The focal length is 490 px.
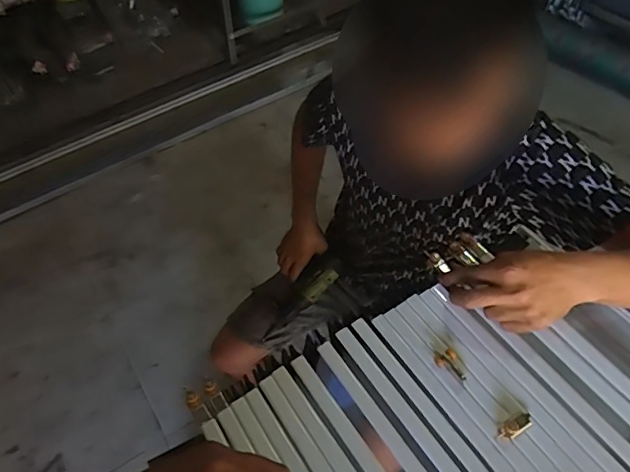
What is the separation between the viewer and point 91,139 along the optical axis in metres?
2.219

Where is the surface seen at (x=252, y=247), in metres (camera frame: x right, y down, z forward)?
(-0.251, 0.047, 1.953)

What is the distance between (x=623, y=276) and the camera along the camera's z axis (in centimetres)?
55.0

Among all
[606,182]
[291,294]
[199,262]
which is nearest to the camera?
[606,182]

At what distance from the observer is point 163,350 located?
5.273ft

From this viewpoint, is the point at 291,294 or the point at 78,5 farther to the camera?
the point at 78,5

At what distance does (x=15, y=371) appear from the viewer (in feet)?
5.102

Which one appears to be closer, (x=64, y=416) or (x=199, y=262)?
(x=64, y=416)

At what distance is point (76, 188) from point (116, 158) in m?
0.232

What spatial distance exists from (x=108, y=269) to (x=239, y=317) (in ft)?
2.922

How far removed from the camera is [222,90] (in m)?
2.555

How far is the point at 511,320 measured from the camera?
0.538 metres

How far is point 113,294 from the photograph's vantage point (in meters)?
1.740

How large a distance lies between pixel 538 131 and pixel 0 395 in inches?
65.78

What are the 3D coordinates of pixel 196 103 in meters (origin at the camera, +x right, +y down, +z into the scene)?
(-0.606, -0.676, 2.471)

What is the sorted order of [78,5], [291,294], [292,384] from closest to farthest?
[292,384]
[291,294]
[78,5]

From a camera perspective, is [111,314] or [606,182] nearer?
[606,182]

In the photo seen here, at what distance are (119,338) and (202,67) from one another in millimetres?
1569

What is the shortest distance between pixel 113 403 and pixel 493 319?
138.0cm

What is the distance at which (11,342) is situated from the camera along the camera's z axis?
161.7 centimetres

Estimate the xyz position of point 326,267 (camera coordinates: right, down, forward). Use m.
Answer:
(0.024, 0.070, 1.099)

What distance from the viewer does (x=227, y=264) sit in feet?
6.396

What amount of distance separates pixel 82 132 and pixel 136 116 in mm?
273
